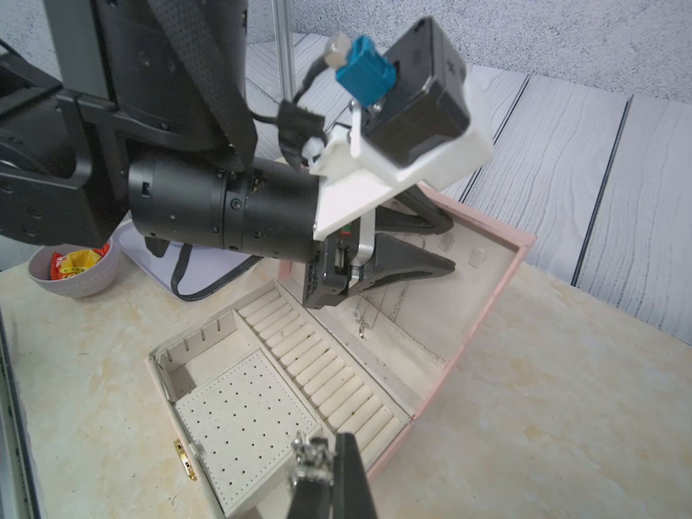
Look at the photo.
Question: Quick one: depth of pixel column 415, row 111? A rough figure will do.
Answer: Approximately 10 centimeters.

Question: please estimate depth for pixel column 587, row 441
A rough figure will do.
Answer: Approximately 33 centimeters.

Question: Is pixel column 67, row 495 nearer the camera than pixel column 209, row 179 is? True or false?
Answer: False.

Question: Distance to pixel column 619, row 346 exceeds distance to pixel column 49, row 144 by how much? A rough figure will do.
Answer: Approximately 29 centimeters.

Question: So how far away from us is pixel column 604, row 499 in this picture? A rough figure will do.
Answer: Approximately 29 centimeters.

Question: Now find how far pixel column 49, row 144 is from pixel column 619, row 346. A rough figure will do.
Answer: Approximately 61 centimeters.

